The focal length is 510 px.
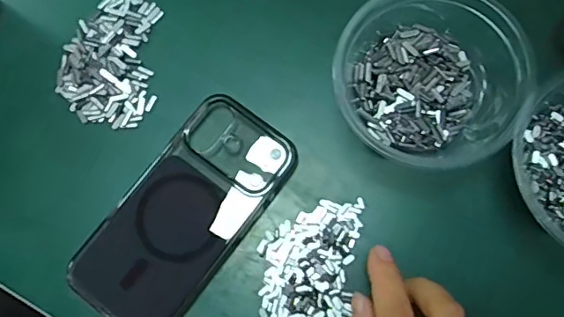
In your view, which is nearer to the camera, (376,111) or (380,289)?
(380,289)

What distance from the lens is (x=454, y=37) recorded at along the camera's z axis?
316 millimetres

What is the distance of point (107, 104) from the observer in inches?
13.56

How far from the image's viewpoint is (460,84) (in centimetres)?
31.6

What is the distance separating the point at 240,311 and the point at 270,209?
6.5 cm

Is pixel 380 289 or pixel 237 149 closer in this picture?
pixel 380 289

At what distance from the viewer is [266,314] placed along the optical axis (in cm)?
31.1

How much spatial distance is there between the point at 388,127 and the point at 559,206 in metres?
0.11

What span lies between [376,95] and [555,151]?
0.11 m

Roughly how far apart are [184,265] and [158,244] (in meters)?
0.02

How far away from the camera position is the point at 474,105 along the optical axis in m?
0.32

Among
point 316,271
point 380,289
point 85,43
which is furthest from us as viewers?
point 85,43

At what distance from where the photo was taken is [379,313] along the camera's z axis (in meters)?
0.26

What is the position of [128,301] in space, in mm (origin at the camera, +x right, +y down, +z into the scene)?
(-91, 85, 308)

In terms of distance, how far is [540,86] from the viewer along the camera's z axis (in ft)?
0.89

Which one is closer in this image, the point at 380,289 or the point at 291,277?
the point at 380,289

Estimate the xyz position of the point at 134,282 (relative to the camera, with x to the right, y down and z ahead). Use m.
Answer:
(-0.088, 0.074, 0.310)

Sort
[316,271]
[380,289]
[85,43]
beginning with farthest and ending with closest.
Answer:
[85,43] → [316,271] → [380,289]

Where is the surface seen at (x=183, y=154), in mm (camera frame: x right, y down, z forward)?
(-64, -3, 334)

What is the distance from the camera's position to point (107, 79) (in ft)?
1.14

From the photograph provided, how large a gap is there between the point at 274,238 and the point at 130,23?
17.9cm

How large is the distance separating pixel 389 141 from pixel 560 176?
0.10m

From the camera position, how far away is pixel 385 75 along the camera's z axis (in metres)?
0.32
